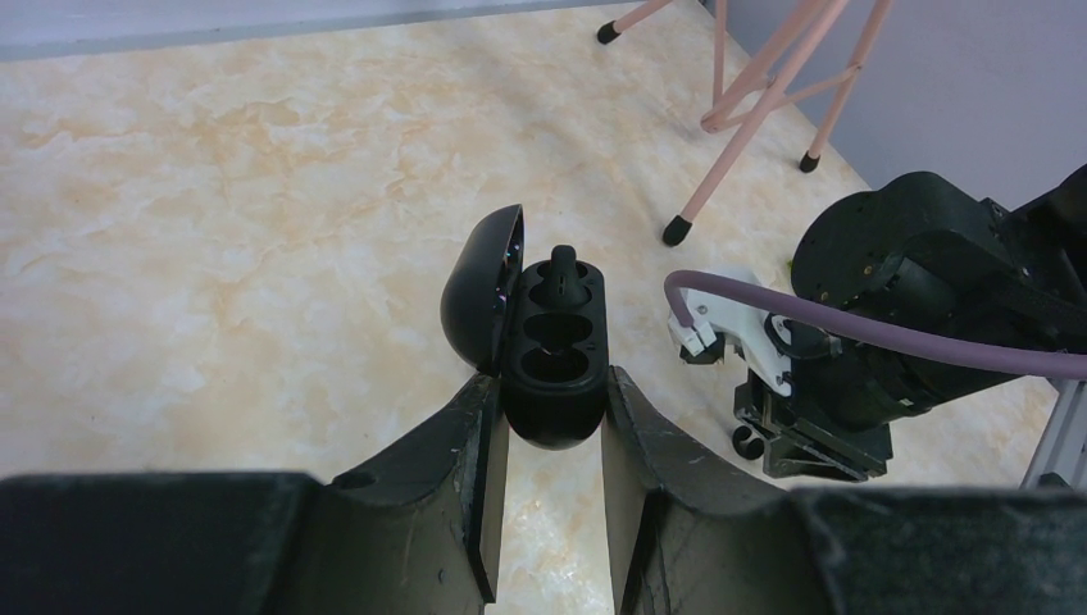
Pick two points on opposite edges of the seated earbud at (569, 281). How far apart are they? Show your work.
True size ≈ 1.1 cm
Opposite edges: (543, 271), (584, 287)
Apparent size = √((584 − 543)² + (287 − 271)²) = 44 px
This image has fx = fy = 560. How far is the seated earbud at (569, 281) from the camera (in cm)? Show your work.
Depth = focal length × true size ÷ apparent size = 560 × 1.1 ÷ 44 = 14.0 cm
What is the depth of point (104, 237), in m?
0.329
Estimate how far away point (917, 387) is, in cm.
27.8
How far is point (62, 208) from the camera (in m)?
0.328
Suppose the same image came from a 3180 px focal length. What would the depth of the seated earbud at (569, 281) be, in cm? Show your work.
Depth = focal length × true size ÷ apparent size = 3180 × 1.1 ÷ 44 = 79.5 cm
